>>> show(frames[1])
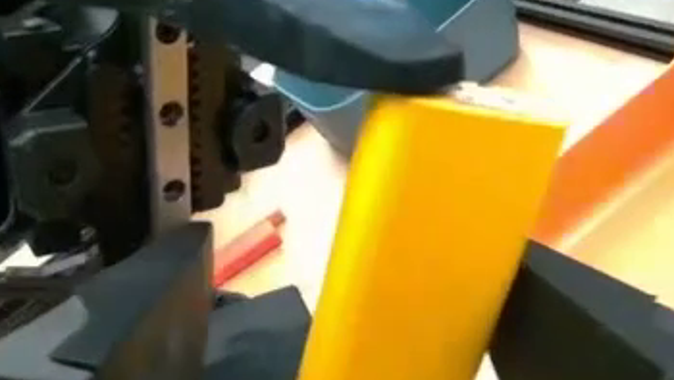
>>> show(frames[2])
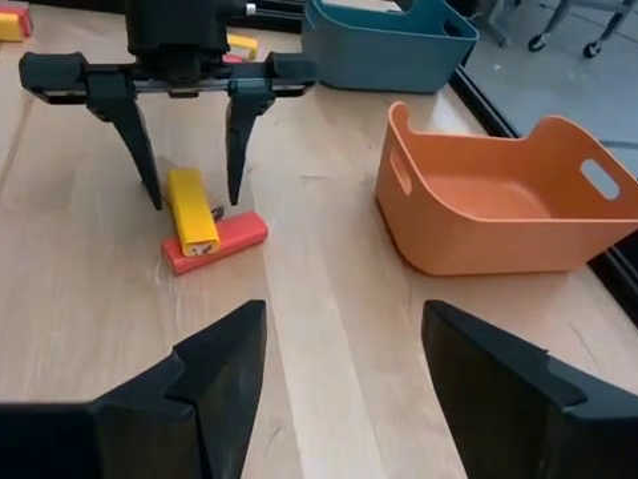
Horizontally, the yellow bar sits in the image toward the left.
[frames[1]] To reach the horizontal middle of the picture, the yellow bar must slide left.
